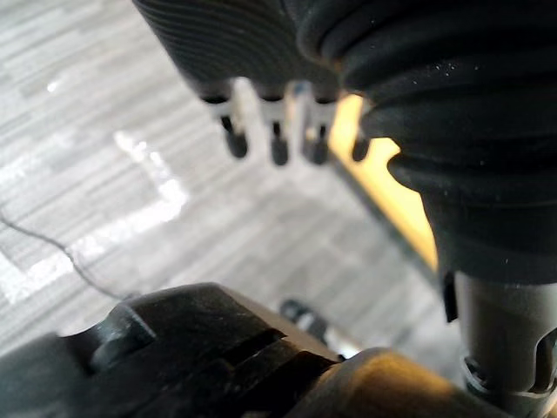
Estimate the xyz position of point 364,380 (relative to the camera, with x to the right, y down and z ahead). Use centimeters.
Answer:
(2.4, 5.0, 8.1)

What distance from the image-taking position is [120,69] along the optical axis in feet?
2.423

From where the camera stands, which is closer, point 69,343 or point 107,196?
point 69,343

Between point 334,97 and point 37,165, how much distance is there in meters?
0.812

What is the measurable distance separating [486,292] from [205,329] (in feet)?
0.300

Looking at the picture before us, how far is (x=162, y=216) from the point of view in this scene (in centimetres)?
62.0

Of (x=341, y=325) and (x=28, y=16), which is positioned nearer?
(x=341, y=325)

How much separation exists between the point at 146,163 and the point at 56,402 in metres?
0.687

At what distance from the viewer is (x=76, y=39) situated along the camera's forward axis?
2.498ft

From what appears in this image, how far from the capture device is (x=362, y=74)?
0.220 ft

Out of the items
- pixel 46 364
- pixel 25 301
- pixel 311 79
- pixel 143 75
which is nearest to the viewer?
pixel 46 364

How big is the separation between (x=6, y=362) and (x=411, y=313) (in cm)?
66.4

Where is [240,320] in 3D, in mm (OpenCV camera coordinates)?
(-18, 39, 101)

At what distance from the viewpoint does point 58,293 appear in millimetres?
554

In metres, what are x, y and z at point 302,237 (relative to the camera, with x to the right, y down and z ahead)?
(0.037, 0.046, 0.636)

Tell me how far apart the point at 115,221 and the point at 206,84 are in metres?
0.621

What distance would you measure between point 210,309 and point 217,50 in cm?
9.3

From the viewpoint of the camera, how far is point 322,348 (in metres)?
0.106

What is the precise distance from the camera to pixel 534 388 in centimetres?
11.6

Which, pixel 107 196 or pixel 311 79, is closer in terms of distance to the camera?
pixel 311 79

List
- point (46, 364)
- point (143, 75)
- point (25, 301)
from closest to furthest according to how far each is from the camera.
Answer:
point (46, 364)
point (25, 301)
point (143, 75)

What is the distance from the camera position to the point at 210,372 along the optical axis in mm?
79

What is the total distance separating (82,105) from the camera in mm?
697
